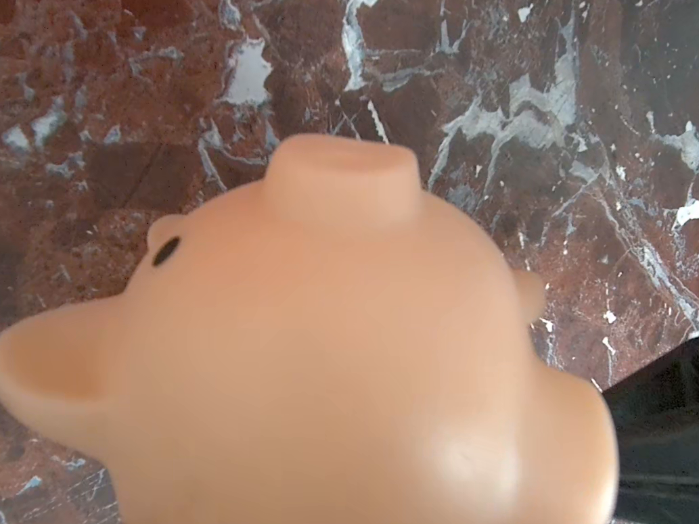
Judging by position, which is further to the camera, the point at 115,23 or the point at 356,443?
the point at 115,23

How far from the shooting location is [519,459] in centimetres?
8.1

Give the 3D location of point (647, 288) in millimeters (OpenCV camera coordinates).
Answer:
(157, 14, 251)

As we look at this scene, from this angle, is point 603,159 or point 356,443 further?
point 603,159

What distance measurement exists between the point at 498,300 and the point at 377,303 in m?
0.025

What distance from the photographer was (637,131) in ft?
0.769

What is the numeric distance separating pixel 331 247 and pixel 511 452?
46 mm

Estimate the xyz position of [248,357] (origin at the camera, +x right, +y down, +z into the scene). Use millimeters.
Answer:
(-16, 14, 71)

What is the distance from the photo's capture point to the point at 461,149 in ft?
0.631

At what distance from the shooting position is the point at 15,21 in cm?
12.5

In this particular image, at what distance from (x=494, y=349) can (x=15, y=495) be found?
6.00 inches

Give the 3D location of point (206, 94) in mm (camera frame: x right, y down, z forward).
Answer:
(-46, -50, 148)

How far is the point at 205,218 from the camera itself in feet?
0.281

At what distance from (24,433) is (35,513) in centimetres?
2.6

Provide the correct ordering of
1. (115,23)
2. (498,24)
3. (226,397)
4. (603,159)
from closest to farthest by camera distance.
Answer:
(226,397) < (115,23) < (498,24) < (603,159)

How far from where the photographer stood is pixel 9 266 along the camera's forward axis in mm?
128

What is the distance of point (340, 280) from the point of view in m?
0.076

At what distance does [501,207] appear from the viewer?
20.4 centimetres

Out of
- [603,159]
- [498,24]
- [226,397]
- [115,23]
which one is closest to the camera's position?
[226,397]

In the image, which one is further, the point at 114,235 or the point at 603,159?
the point at 603,159

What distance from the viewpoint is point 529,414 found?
84 mm

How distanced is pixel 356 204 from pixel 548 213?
16.2 cm
